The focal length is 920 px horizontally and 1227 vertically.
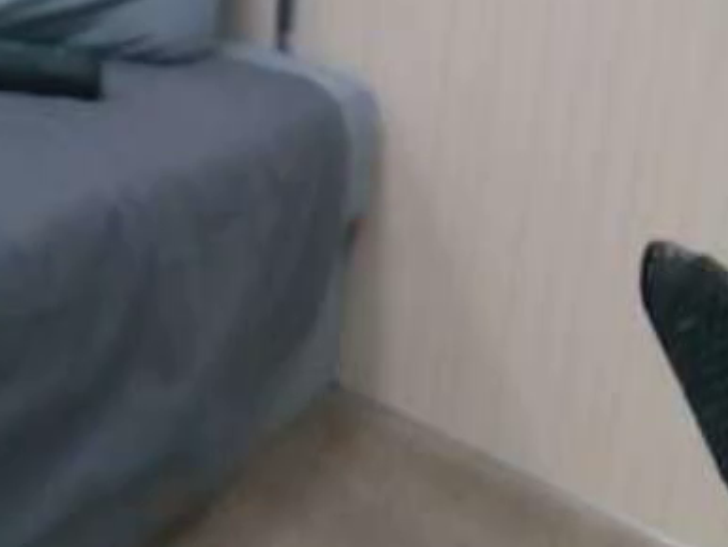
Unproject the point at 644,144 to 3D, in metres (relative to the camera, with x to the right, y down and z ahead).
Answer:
(0.248, -0.090, 0.911)

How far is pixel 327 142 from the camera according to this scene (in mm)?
953

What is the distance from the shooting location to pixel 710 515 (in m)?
0.959

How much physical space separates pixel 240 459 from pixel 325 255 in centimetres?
18.4

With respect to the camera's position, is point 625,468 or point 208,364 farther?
point 625,468

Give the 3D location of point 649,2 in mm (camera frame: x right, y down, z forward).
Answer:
(246, -182, 884)

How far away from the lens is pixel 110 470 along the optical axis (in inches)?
26.59

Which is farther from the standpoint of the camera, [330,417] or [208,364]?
[330,417]

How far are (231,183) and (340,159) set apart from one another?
21.8 centimetres

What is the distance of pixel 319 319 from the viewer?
3.382ft

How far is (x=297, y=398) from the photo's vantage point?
103.4 centimetres

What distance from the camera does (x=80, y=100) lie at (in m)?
0.821

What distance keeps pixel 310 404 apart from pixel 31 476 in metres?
0.504

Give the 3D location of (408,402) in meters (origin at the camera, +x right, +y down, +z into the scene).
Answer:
(0.044, 0.109, 1.083)

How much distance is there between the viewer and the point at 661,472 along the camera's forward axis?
3.179 ft

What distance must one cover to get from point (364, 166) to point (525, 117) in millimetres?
174

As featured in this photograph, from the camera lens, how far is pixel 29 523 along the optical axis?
1.983ft

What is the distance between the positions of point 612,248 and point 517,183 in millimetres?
98

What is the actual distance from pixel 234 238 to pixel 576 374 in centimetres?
38.4

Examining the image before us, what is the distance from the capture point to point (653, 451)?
0.969m
